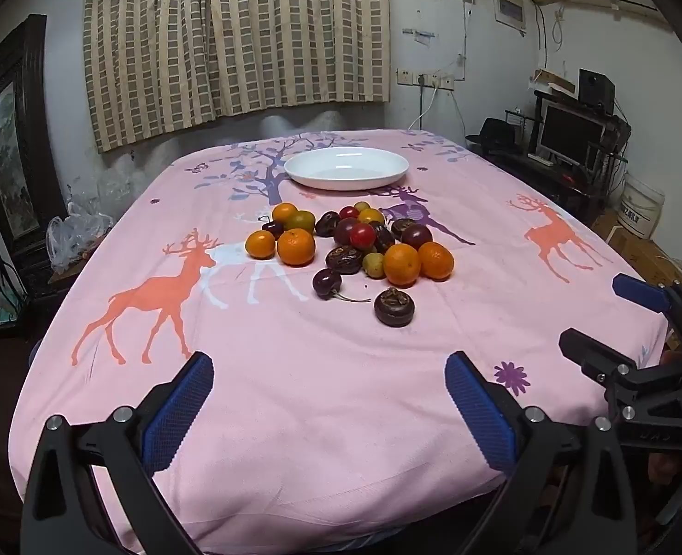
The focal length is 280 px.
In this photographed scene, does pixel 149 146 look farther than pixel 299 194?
Yes

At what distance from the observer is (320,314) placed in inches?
10.62

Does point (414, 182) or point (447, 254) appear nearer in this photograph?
point (447, 254)

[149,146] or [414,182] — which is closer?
[414,182]

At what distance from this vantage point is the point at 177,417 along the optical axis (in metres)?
0.073

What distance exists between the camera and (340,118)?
1216 millimetres

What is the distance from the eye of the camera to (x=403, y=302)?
25.6cm

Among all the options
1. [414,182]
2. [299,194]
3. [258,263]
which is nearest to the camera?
[258,263]

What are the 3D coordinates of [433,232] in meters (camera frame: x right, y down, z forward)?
(0.130, -0.063, 0.382)

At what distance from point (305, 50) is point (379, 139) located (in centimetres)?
60.0

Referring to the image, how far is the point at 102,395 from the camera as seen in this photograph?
0.177 meters

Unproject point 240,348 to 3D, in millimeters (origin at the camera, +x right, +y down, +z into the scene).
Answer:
(-89, 64, 237)

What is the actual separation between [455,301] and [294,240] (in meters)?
0.189

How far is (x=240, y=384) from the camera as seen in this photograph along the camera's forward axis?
0.674 feet

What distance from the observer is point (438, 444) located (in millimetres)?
153

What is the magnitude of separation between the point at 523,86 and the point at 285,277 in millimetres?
1890

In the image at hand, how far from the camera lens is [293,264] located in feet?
1.073

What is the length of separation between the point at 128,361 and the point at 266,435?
0.168 metres

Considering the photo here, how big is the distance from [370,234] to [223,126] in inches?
45.94

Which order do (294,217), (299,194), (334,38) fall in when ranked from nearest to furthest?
1. (294,217)
2. (299,194)
3. (334,38)

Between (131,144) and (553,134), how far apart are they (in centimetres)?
225.2

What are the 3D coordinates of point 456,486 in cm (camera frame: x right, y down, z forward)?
(7.5, 13.1, 13.2)

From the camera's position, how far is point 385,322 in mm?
258
